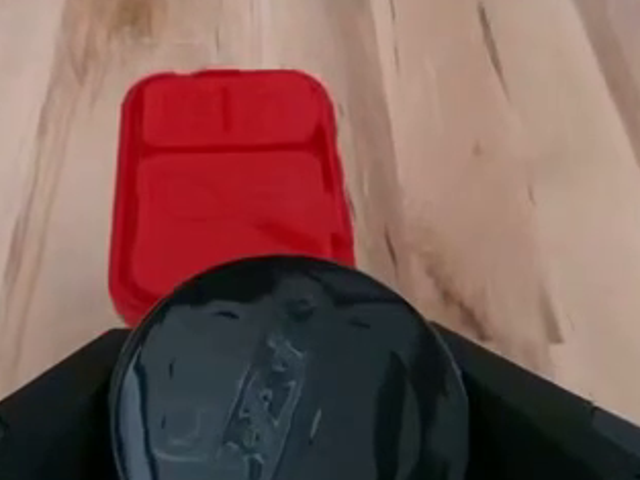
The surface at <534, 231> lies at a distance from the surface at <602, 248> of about 22 millimeters.
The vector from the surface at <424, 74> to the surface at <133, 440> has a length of 233 millimeters.
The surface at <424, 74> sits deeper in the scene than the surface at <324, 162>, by 137 millimeters.
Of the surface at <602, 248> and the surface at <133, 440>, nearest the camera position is the surface at <133, 440>.
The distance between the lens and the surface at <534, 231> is 240 millimeters.
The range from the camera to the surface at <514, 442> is 76 millimeters.
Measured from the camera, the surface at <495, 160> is 256 millimeters away.
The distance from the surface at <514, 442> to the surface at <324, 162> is 78 millimeters.
